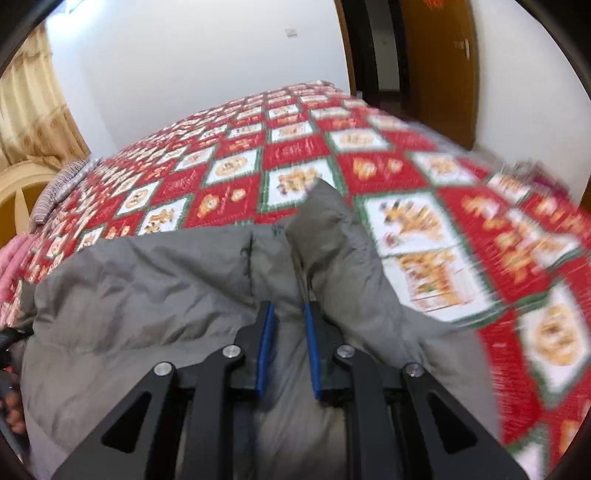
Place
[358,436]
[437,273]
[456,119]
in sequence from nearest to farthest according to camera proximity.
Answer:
[358,436] → [437,273] → [456,119]

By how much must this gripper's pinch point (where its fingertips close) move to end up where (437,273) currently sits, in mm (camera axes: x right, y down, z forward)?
(101, -21, 2)

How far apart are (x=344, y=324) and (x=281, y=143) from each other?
306 mm

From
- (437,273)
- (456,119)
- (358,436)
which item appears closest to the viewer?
(358,436)

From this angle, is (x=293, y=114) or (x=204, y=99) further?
(x=204, y=99)

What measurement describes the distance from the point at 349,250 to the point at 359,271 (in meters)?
0.015

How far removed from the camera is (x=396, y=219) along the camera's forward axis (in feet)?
0.564

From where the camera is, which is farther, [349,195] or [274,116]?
[274,116]

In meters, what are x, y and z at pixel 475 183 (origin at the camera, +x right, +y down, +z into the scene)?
(0.219, -0.080, 0.189)

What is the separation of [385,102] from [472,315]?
143.12 inches

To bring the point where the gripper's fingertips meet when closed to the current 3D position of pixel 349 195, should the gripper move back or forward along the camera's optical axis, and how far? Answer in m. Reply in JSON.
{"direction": "forward", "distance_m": 0.075}

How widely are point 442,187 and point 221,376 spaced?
0.813ft

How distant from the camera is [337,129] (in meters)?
0.330

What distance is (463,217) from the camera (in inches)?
6.24

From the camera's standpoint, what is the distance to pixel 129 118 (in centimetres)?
152.4

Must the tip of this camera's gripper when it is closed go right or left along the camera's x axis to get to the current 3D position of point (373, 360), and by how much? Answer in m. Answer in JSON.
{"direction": "right", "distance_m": 0.028}

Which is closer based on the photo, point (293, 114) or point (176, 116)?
point (293, 114)

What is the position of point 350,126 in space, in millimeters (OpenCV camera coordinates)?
(105, -213, 334)

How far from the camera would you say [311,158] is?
268 mm

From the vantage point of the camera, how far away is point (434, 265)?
13.6 cm

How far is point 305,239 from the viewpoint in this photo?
0.451 ft

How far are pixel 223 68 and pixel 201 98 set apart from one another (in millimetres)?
344

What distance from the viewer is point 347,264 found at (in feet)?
0.391

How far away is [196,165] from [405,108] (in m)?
2.985

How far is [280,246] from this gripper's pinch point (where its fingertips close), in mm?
44

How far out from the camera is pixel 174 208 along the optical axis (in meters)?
0.264

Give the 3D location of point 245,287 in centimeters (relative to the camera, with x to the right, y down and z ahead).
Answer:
(-2.8, 2.3, 14.0)
